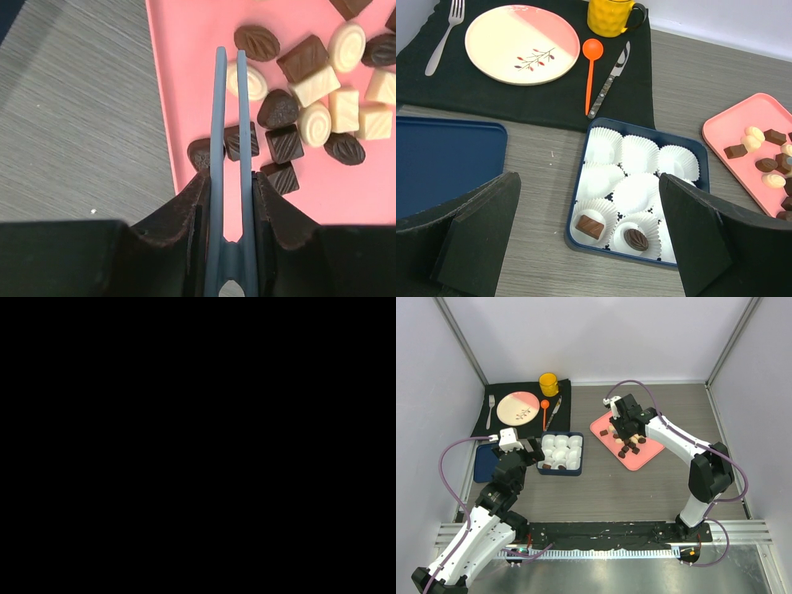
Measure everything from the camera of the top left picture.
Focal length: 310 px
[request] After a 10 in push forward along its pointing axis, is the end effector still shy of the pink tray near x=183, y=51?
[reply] No
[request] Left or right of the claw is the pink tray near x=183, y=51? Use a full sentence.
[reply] Aligning the TCP with the pink tray near x=183, y=51 requires a shift to the left.
